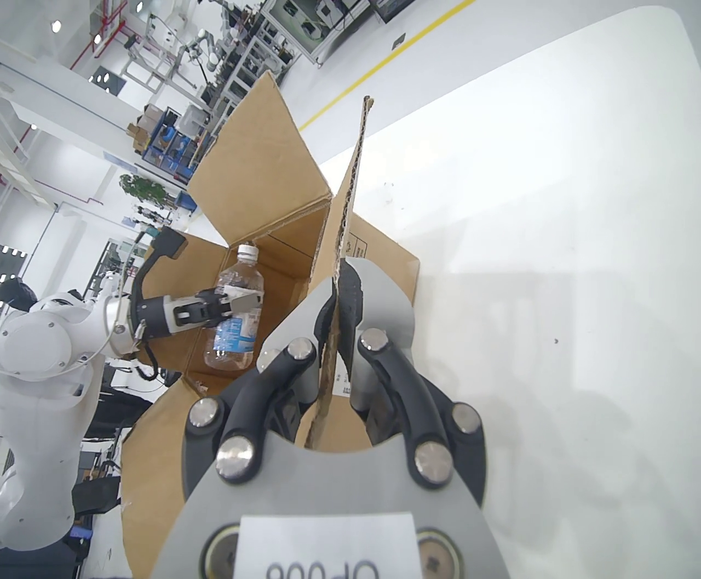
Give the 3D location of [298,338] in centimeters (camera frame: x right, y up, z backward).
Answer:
(-1.4, -2.0, -8.9)

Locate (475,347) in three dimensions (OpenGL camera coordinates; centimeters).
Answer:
(13.9, -6.8, -26.1)

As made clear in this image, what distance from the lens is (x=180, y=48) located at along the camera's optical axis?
4.279 metres

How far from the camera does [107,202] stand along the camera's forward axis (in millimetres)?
5412

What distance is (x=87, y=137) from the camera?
167.40 inches

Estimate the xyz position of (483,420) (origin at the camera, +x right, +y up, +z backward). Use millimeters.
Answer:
(133, -128, -232)

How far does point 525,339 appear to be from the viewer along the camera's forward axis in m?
0.230

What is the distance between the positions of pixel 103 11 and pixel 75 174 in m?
3.016

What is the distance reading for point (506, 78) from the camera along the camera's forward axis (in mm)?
335

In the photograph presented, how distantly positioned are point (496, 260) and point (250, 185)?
303 millimetres

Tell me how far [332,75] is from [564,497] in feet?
11.327

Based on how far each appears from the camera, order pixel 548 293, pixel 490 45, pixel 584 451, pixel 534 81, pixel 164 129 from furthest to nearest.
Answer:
1. pixel 164 129
2. pixel 490 45
3. pixel 534 81
4. pixel 548 293
5. pixel 584 451

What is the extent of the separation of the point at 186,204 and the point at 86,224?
6.732 feet

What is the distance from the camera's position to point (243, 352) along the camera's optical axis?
1.195 feet

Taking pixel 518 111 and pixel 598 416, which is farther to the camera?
pixel 518 111

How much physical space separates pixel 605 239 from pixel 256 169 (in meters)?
0.355

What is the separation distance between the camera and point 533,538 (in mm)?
174

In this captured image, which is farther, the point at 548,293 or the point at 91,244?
the point at 91,244

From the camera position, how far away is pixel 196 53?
419.6 cm

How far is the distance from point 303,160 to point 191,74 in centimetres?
619.2

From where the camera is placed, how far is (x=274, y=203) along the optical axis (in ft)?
1.077

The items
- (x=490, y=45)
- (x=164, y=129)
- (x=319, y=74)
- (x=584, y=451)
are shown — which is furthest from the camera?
(x=164, y=129)

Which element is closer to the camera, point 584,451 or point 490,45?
point 584,451
